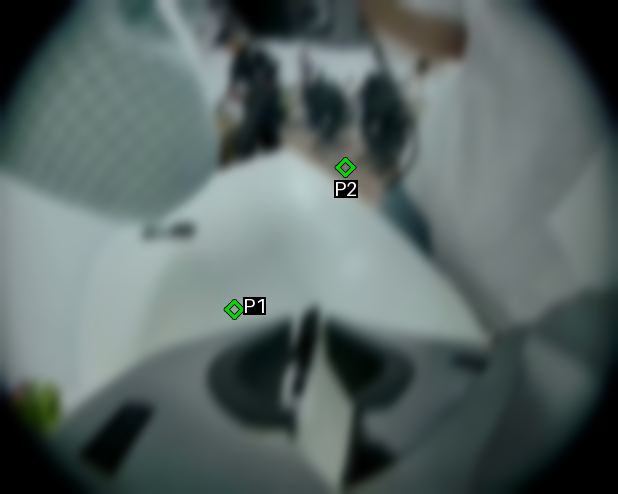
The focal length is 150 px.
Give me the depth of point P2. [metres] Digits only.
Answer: 1.483
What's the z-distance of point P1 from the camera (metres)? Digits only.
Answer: 0.116
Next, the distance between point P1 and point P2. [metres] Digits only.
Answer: 1.730
